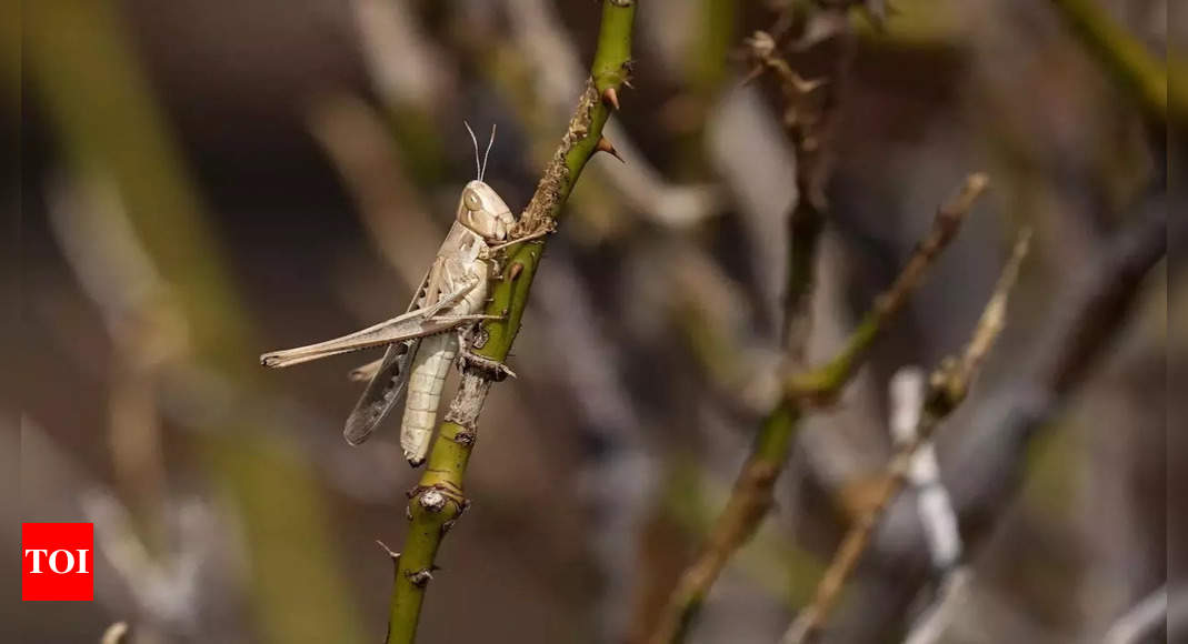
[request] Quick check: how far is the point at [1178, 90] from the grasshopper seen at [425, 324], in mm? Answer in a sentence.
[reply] As the crow flies, the point at [1178, 90] to the grasshopper seen at [425, 324] is 127mm.
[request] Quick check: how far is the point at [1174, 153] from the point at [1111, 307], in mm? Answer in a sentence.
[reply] As the crow flies, the point at [1174, 153] to the point at [1111, 307] is 27mm.
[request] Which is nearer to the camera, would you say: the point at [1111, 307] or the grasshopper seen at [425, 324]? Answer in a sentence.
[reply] Comparing the point at [1111, 307] with the grasshopper seen at [425, 324], the nearer to the camera is the grasshopper seen at [425, 324].
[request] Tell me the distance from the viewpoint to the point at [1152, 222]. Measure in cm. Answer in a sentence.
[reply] From where the picture was taken, the point at [1152, 222] is about 27.8cm away.
